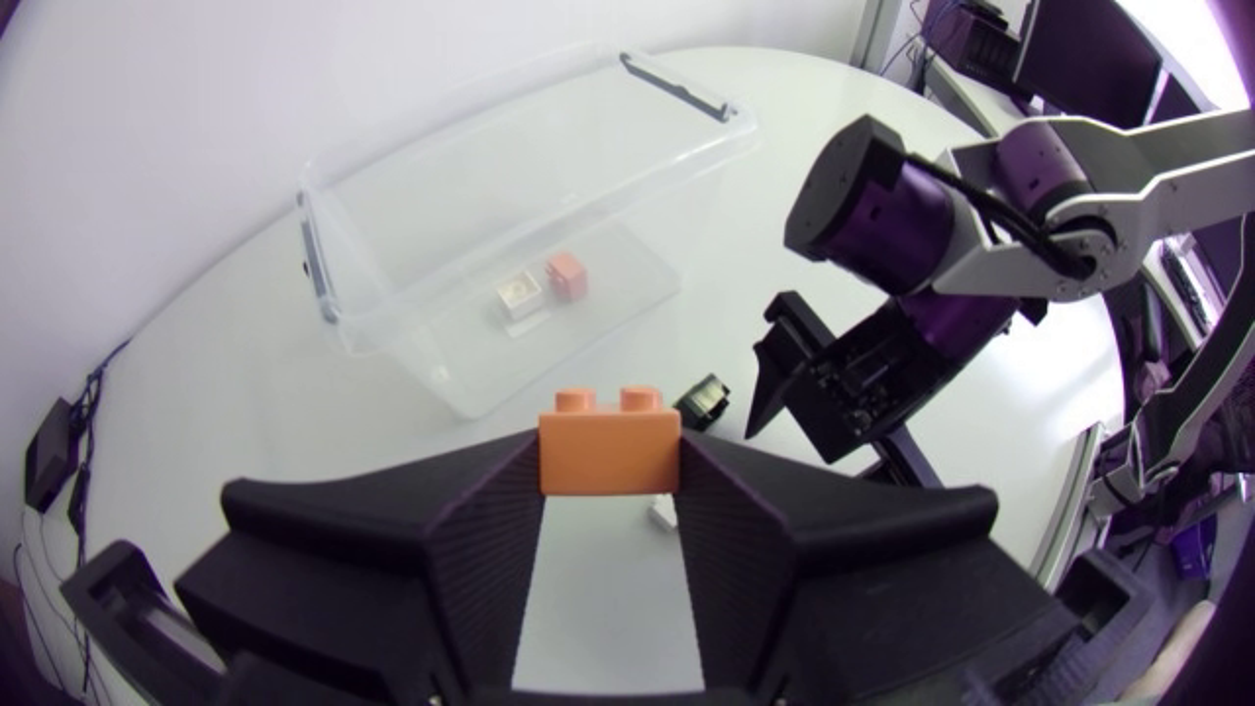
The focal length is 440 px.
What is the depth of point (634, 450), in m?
0.097
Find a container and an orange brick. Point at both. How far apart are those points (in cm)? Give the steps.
Container: at (434, 248), depth: about 36.4 cm
Orange brick: at (610, 436), depth: about 9.7 cm
Gap across the image: about 17.7 cm
Depth gap = 36.4 - 9.7 = 26.7 cm
Total distance = sqrt(gap across the image^2 + depth gap^2) = sqrt(17.7^2 + 26.7^2) = 32.0 cm
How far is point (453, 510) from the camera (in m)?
0.048
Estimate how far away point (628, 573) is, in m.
0.269
